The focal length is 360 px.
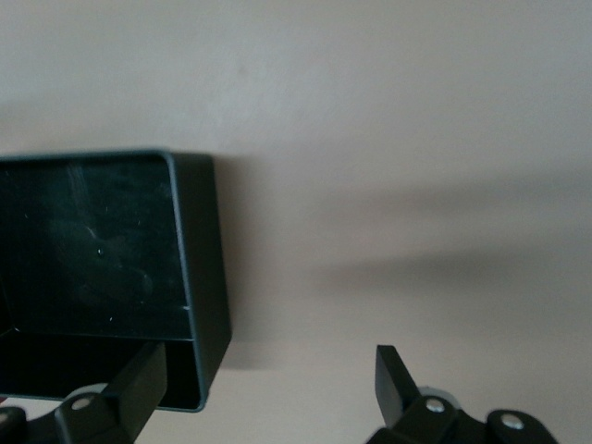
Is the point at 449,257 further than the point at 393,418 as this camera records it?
Yes

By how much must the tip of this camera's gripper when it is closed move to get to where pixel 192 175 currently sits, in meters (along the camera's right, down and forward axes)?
(-0.082, -0.102, 0.151)

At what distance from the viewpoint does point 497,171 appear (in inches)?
13.17

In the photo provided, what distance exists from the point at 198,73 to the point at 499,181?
0.31m

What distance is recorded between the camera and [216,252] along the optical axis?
1.235 ft

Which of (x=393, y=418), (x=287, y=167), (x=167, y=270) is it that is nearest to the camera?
(x=393, y=418)

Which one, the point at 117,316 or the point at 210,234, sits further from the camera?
the point at 117,316

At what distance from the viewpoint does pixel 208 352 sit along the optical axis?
0.33 m

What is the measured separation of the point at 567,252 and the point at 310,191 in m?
0.26

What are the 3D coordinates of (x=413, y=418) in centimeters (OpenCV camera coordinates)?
(3.2, 5.5, 10.0)

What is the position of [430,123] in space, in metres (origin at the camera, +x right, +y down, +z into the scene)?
(0.124, -0.094, 0.335)

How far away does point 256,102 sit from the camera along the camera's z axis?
356 mm

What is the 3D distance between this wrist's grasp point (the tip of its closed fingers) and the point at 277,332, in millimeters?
256

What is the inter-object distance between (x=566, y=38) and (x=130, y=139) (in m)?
0.42

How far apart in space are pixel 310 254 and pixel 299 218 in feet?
0.13

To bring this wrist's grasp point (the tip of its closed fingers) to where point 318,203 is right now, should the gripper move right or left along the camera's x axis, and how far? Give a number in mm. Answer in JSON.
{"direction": "right", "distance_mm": 32}

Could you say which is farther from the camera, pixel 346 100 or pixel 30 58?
pixel 30 58

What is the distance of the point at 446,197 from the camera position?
1.140 feet

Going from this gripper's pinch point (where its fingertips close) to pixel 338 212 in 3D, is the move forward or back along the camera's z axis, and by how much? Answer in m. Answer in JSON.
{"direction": "forward", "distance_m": 0.205}

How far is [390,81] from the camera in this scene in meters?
0.33

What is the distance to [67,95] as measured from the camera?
1.274ft

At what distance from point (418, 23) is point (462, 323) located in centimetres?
29.7

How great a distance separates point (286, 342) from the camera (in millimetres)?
413

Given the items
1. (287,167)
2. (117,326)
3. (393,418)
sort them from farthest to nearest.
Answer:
(117,326) > (287,167) > (393,418)

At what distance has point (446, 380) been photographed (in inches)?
15.41

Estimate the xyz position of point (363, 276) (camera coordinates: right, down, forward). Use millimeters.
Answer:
(69, 56, 379)

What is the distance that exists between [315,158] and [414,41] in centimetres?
13.8
